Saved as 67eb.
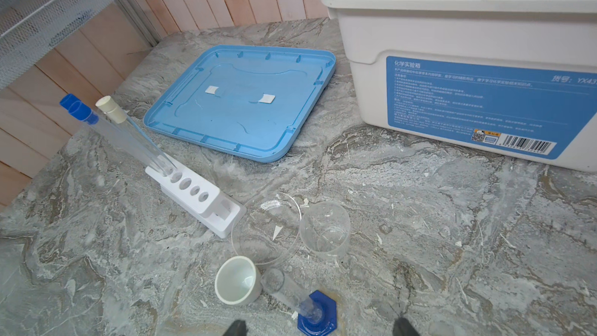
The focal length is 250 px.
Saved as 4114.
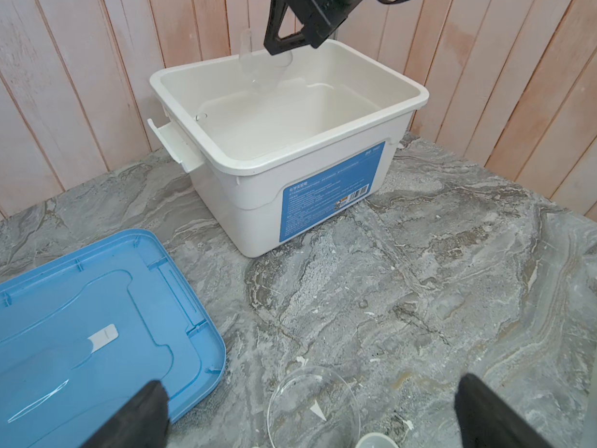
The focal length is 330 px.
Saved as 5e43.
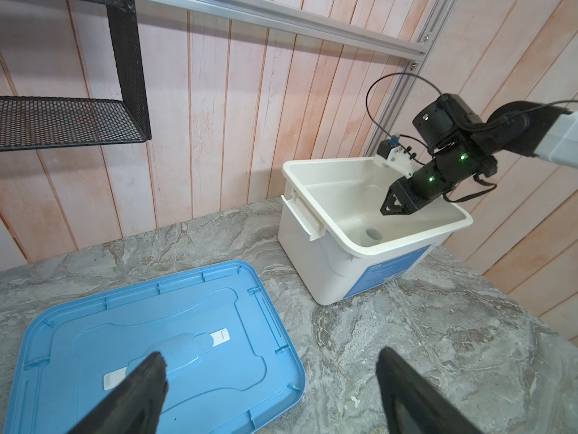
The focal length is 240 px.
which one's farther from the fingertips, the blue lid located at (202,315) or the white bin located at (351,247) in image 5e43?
The blue lid.
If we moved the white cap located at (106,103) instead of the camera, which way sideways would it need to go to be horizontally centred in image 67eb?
Right.
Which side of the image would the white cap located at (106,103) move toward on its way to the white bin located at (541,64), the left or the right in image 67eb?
Right.
